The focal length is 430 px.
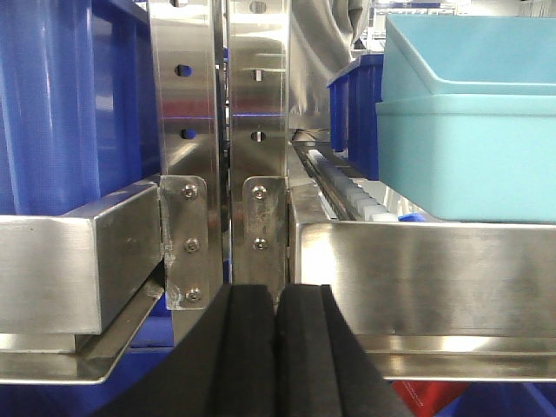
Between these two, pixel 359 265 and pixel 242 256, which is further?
pixel 242 256

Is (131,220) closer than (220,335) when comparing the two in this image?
No

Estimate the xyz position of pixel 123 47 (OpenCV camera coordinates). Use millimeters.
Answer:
(-117, -115, 348)

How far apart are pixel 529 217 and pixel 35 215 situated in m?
0.310

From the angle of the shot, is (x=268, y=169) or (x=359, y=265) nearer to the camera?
(x=359, y=265)

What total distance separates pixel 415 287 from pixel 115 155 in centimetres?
24.5

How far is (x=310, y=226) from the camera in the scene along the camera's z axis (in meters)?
0.255

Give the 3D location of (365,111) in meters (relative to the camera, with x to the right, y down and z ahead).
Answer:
(0.132, -0.107, 0.587)

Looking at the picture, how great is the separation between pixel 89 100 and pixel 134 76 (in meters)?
0.084

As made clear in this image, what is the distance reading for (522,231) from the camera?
26.3 centimetres

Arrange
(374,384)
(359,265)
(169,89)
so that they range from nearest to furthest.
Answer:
(374,384) < (359,265) < (169,89)

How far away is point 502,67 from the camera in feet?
1.748

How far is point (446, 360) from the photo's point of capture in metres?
0.263

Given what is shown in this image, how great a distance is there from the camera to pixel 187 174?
1.161ft

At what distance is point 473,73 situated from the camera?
0.533 meters

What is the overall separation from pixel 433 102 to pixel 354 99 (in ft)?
1.079

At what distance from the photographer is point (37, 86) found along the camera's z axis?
0.885ft

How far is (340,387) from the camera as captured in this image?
73 mm

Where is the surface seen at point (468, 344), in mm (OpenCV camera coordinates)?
(121, 94, 261)

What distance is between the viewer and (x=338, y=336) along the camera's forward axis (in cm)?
8.9

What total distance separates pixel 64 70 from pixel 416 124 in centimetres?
28.0

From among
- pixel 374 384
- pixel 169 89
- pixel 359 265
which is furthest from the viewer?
pixel 169 89

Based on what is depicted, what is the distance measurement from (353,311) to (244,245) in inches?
5.69
